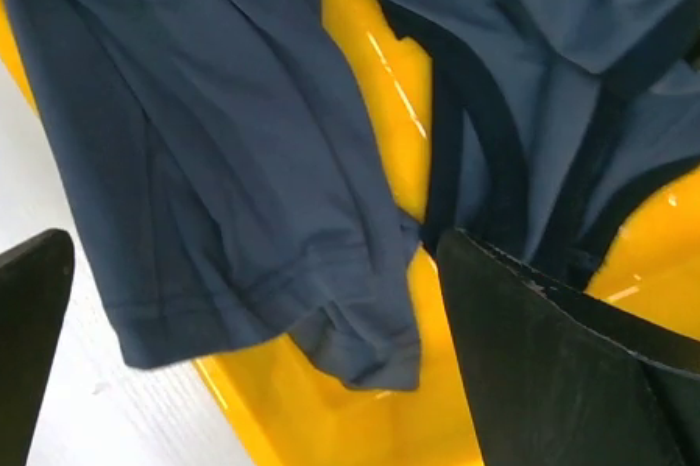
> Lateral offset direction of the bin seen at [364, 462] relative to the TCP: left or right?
right
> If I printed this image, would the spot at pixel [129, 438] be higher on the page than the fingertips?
no
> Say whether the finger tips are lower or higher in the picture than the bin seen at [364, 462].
higher
